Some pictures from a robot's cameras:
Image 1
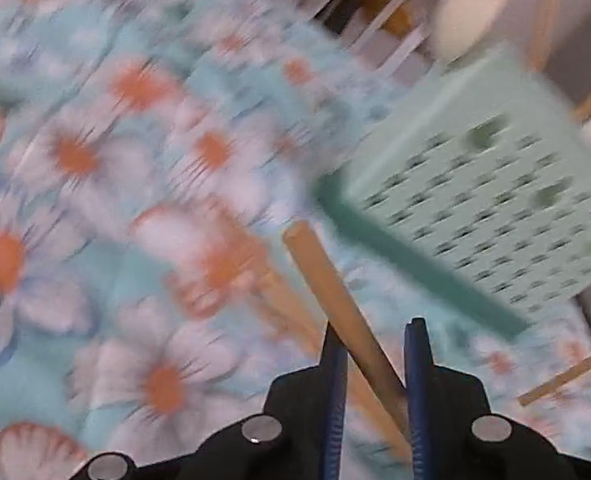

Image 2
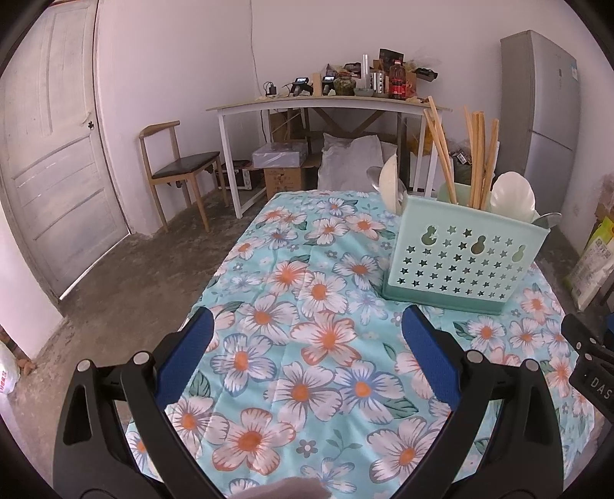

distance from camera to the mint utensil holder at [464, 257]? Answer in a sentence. Along the camera's viewing axis, the mint utensil holder at [464, 257] is 212 mm out.
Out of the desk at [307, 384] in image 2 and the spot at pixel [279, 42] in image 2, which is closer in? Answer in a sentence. Weighing the desk at [307, 384] in image 2 against the spot at pixel [279, 42] in image 2 for camera distance, the nearer is the desk at [307, 384] in image 2.
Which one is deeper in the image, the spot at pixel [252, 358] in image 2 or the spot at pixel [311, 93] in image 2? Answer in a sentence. Of the spot at pixel [311, 93] in image 2 and the spot at pixel [252, 358] in image 2, the more distant from the viewpoint is the spot at pixel [311, 93] in image 2.
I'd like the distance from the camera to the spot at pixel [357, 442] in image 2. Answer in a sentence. From the lens, the spot at pixel [357, 442] in image 2 is about 139 mm away.
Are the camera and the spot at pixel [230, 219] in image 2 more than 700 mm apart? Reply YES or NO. YES
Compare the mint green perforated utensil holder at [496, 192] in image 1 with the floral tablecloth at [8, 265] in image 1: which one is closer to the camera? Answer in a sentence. Of the floral tablecloth at [8, 265] in image 1 and the mint green perforated utensil holder at [496, 192] in image 1, the one nearer the lens is the floral tablecloth.
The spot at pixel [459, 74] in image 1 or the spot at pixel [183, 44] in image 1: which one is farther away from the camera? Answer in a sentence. Of the pair the spot at pixel [459, 74] in image 1 and the spot at pixel [183, 44] in image 1, the one farther out is the spot at pixel [183, 44] in image 1.
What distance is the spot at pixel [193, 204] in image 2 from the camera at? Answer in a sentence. The depth at the spot at pixel [193, 204] in image 2 is 1678 mm.
